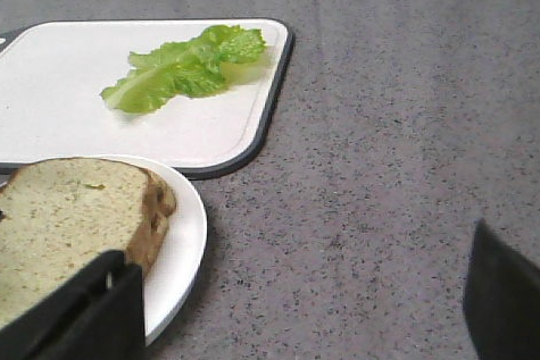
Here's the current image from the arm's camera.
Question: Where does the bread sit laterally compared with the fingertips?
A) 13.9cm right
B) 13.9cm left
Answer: B

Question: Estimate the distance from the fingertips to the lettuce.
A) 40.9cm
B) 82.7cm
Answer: A

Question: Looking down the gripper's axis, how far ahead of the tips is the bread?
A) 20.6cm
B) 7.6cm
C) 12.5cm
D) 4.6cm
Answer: A

